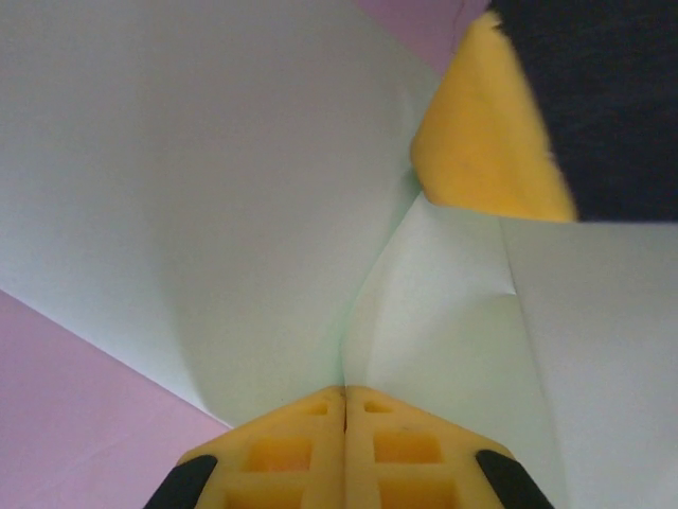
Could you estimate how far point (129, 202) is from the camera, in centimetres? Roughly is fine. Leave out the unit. 9
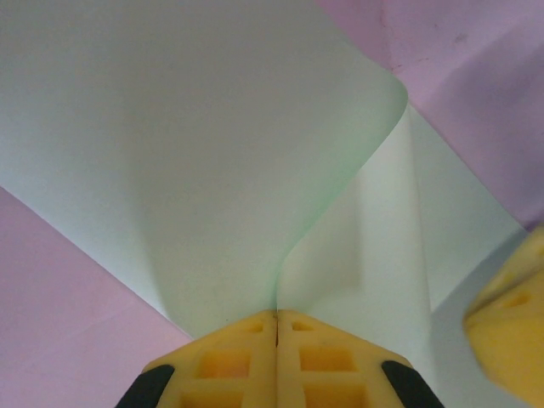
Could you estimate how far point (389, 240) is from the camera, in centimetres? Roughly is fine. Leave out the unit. 10
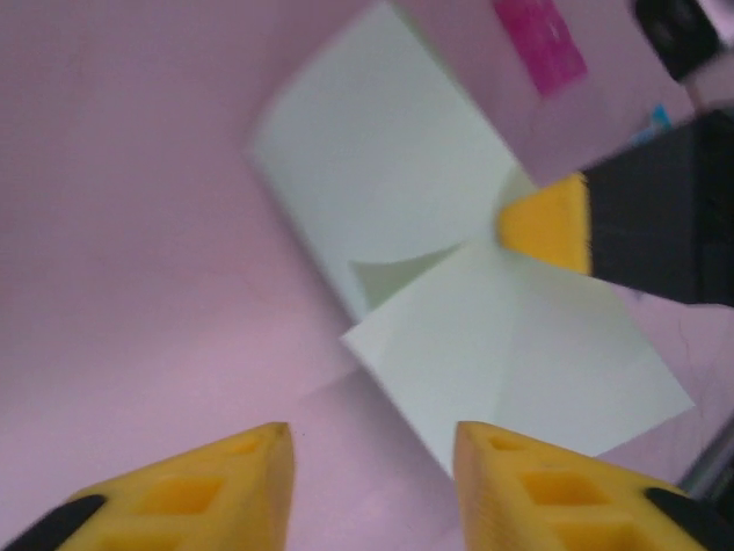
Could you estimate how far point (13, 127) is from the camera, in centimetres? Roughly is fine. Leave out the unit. 18
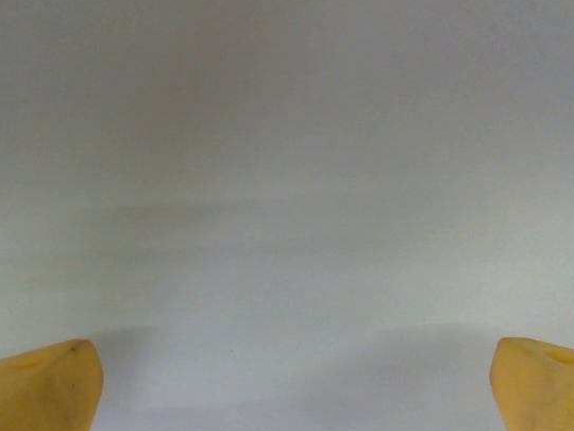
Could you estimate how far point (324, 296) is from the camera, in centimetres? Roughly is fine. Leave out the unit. 12
